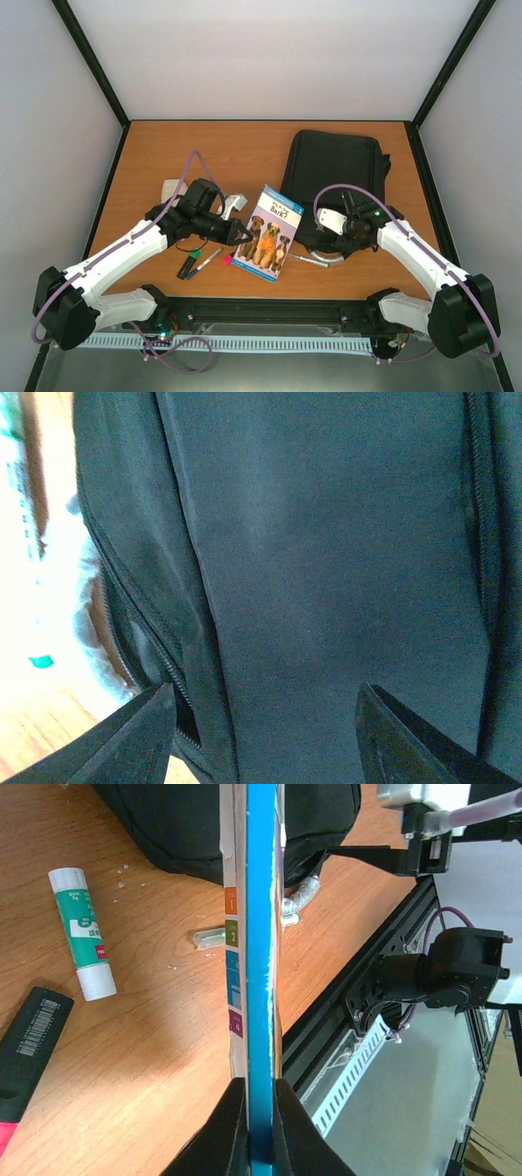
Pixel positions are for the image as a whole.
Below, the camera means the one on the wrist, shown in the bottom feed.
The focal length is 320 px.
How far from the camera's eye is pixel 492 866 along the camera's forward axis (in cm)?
57.2

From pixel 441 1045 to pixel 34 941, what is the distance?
70.1 cm

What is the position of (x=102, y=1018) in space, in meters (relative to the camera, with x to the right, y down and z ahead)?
(-0.106, 0.025, 0.218)

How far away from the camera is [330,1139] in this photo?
0.39m

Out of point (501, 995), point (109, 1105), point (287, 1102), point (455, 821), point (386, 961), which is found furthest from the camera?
point (386, 961)

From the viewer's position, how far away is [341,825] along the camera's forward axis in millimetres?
327

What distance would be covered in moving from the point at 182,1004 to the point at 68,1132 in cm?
11.4

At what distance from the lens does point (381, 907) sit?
49.8cm

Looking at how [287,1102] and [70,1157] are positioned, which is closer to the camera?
[287,1102]

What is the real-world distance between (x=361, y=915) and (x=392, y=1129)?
332 mm

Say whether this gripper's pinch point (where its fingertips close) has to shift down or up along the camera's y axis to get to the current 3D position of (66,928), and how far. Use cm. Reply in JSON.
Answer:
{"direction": "up", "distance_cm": 6.7}

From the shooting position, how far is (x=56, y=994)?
0.19 meters

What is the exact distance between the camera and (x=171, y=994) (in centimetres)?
25.3

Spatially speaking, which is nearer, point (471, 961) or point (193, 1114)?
point (193, 1114)

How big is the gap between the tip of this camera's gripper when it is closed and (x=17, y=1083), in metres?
0.15

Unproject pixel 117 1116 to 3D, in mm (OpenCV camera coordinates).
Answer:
(-98, 94, 221)

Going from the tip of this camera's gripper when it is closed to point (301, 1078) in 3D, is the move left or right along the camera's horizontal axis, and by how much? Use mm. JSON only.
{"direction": "right", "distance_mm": 48}

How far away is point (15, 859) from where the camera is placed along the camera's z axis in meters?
0.19

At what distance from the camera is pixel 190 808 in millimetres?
213

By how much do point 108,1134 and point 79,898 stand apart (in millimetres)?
158

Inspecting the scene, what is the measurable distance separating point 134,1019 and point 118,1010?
14 millimetres

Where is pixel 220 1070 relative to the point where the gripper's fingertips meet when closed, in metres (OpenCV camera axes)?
(-0.034, 0.044, 0.186)

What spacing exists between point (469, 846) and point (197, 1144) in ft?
2.33

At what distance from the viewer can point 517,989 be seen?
331 mm

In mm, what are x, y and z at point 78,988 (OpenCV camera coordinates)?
(-118, 4, 208)

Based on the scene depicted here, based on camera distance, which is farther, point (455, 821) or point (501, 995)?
point (501, 995)

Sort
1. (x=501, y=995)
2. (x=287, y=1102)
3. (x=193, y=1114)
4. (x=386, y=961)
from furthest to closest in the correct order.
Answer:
(x=386, y=961), (x=501, y=995), (x=193, y=1114), (x=287, y=1102)
